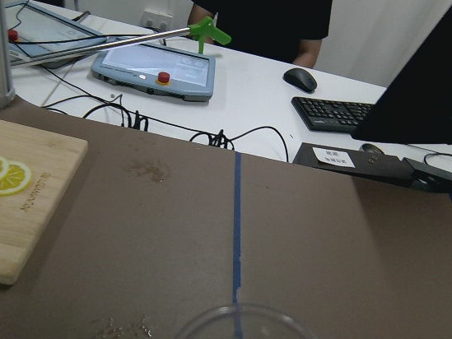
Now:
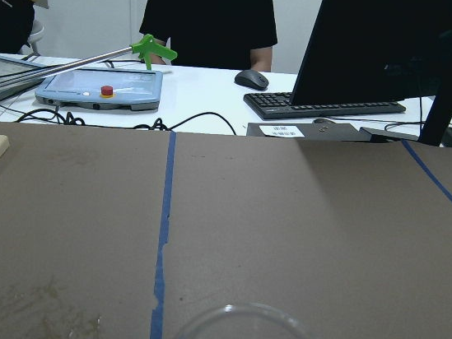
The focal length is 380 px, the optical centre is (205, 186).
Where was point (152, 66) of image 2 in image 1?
[204, 47]
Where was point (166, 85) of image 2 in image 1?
[217, 73]
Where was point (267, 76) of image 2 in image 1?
[316, 77]
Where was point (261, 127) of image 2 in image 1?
[314, 150]
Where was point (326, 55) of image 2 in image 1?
[400, 102]
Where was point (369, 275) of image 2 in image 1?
out of view
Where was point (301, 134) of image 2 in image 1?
[352, 164]
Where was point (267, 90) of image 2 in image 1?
[315, 93]
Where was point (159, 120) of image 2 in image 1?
[221, 131]
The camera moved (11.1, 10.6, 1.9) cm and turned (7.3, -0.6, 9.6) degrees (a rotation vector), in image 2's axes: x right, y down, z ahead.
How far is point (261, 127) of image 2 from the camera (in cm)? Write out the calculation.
In image 1: (314, 150)
Lens distortion: small
Corrected for the turn = (314, 150) rotated by (-7.3, 0.6, -9.6) degrees = (314, 180)
Shift in x = 314 - 261 = 53 px
Pixels from centre = 314 - 205 = 109 px
Depth = (focal length · move right - pixels from centre · move ahead) / shift = (380 · 11.1 - 109 · 1.9) / 53 = (4218 - 207.1) / 53 = 4010.9 / 53 = 75.7 cm
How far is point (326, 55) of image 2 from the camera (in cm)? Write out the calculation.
In image 1: (400, 102)
Lens distortion: small
Corrected for the turn = (400, 102) rotated by (-7.3, 0.6, -9.6) degrees = (388, 120)
Shift in y = 120 - 55 = 65 px
Pixels from centre = 120 - 186 = -66 px
Depth = (focal length · move down - pixels from centre · move ahead) / shift = (380 · 10.6 - (-66) · 1.9) / 65 = (4028 - (-125.4)) / 65 = 4153.4 / 65 = 63.9 cm
